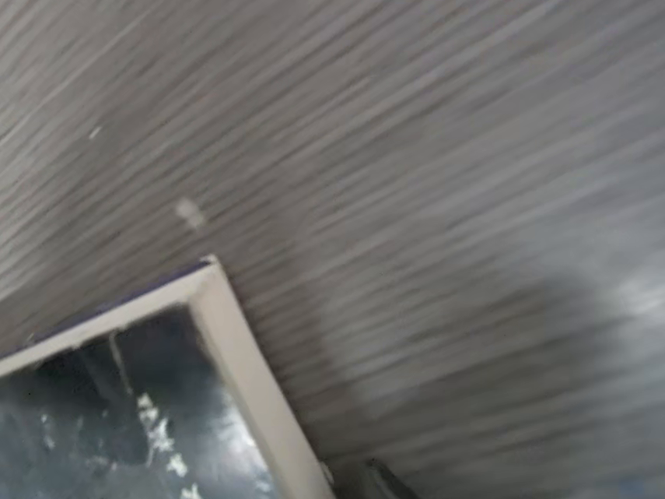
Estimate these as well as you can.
Report the depth value at the point at (349, 496).
Options: 20 cm | 11 cm
11 cm

Estimate depth: the point at (506, 493).
Options: 5 cm | 1 cm | 10 cm | 3 cm
10 cm

Tell me how far into the scene the point at (57, 121) sits, measured from the camera.
Options: 19 cm | 9 cm
9 cm

How far away from the viewer does the point at (418, 32) sit?
Options: 16 cm | 8 cm
8 cm

What's the camera depth reading for the point at (421, 340)?
Options: 6 cm | 10 cm
10 cm

Range to the point at (574, 295)?
Options: 5 cm | 19 cm | 9 cm
9 cm

How far does the point at (418, 32) sit from the point at (506, 493)?
Options: 4 cm | 7 cm
7 cm

